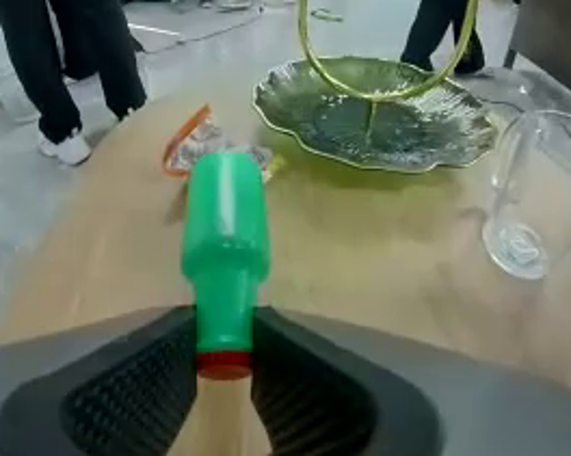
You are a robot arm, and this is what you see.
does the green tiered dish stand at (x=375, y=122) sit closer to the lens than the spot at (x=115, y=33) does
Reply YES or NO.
YES
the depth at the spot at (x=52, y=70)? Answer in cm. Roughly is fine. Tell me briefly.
The spot at (x=52, y=70) has a depth from the camera of 75 centimetres.
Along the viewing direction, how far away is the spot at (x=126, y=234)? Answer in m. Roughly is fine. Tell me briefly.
The distance between the lens and the spot at (x=126, y=234) is 0.24 metres.
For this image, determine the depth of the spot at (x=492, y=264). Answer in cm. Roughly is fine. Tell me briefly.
The depth of the spot at (x=492, y=264) is 24 centimetres.
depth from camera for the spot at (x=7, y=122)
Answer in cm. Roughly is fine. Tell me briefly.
The depth of the spot at (x=7, y=122) is 112 centimetres.
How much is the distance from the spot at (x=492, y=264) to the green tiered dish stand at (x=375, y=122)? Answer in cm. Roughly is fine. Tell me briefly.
Straight-line distance, the spot at (x=492, y=264) to the green tiered dish stand at (x=375, y=122): 19 centimetres.
